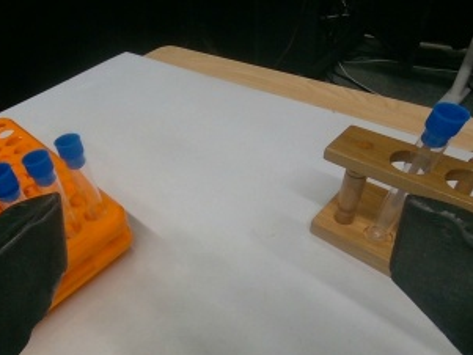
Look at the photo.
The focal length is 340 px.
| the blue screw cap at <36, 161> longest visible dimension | 22mm |
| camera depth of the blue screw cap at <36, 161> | 200mm |
